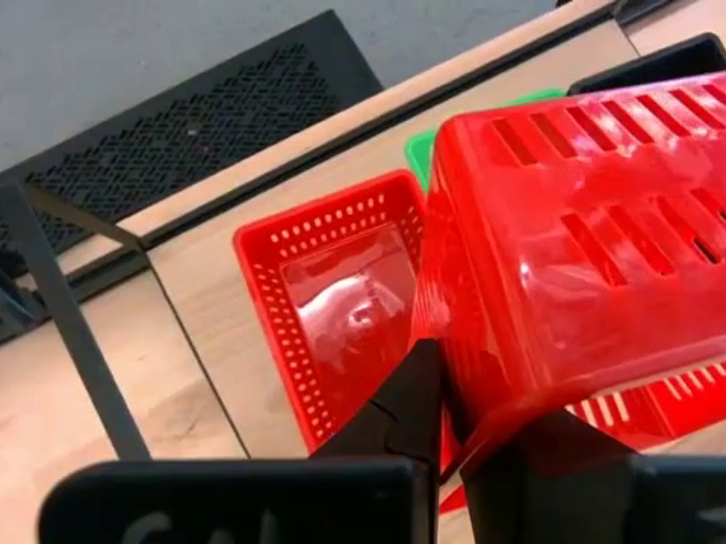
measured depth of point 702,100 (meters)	0.092
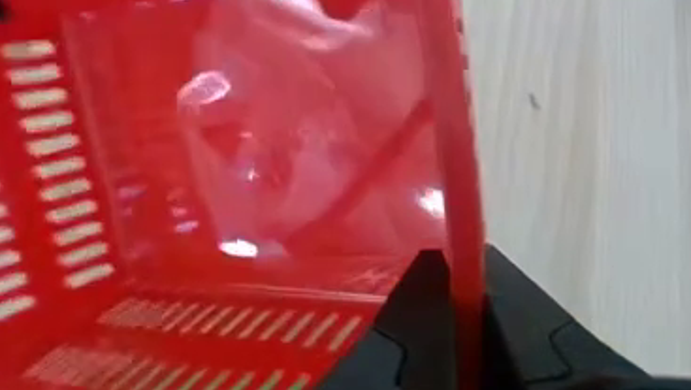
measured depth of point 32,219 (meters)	0.193
